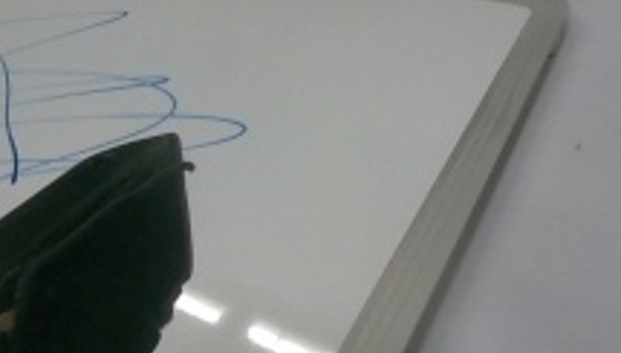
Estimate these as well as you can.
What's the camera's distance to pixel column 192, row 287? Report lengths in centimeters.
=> 20.2
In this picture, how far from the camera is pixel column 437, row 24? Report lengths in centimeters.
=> 28.7
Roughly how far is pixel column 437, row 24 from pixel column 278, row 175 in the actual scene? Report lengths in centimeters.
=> 11.4
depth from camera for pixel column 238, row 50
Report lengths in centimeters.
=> 29.6
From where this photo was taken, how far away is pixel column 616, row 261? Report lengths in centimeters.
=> 18.4
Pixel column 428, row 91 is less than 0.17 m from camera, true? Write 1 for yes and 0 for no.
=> 0
